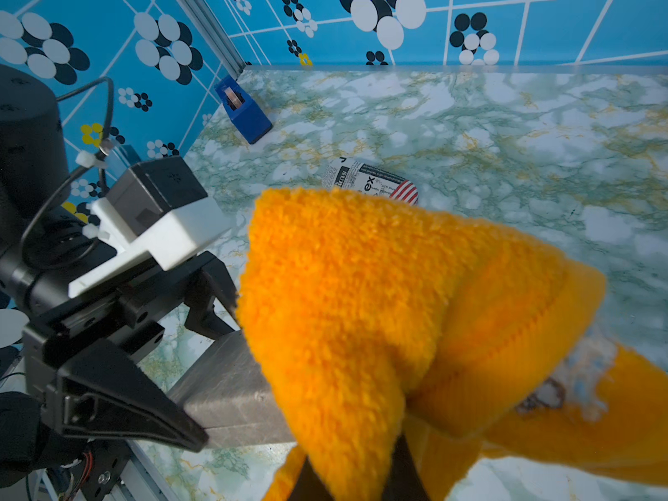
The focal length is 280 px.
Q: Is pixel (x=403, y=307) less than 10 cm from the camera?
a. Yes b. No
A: a
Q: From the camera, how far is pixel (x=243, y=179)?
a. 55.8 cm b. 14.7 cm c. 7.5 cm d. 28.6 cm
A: a
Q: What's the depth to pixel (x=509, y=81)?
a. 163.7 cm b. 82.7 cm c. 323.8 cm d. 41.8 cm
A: d
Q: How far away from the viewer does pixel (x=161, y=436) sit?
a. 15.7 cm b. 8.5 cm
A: a
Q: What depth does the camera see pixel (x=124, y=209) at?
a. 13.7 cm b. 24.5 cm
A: a
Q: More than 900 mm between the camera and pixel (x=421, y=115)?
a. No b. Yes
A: a
